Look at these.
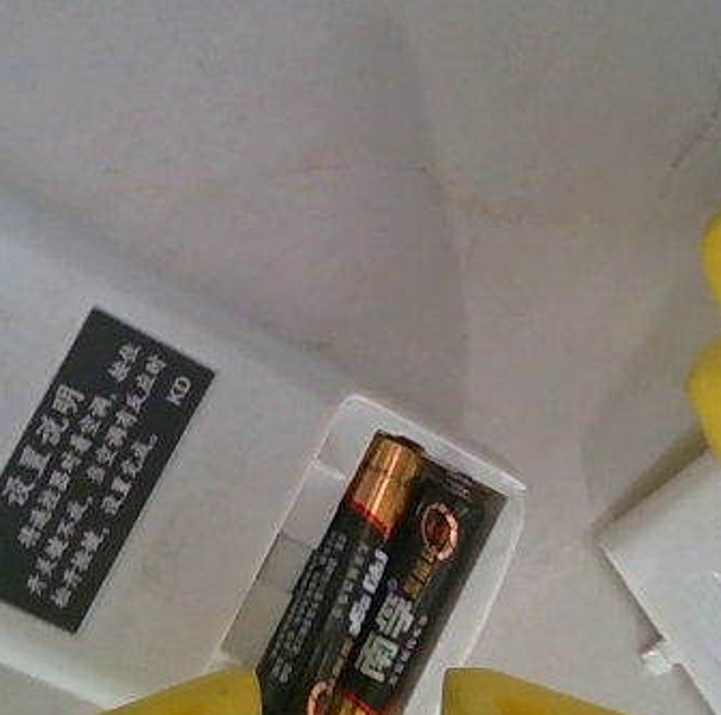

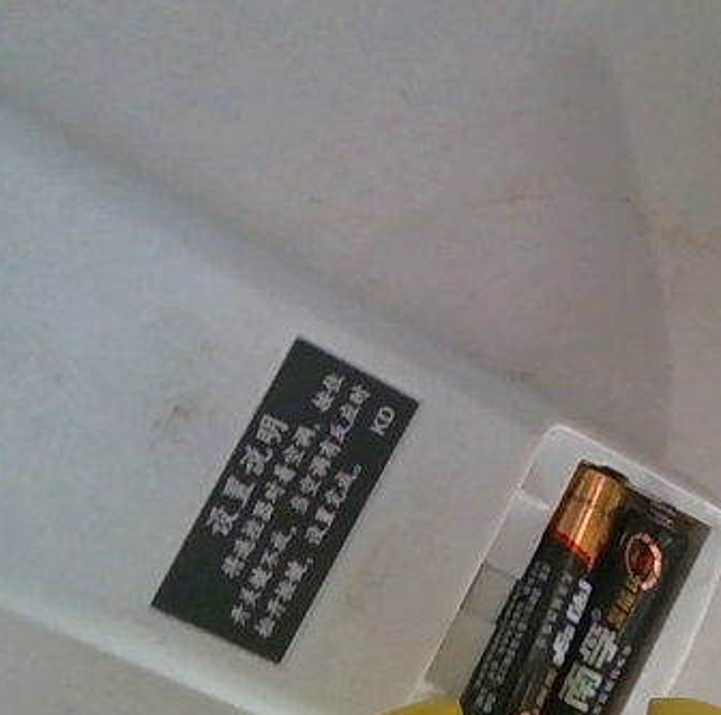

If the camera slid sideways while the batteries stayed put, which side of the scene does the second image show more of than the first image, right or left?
left
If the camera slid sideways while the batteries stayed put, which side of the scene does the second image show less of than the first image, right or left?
right
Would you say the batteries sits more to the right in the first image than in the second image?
no
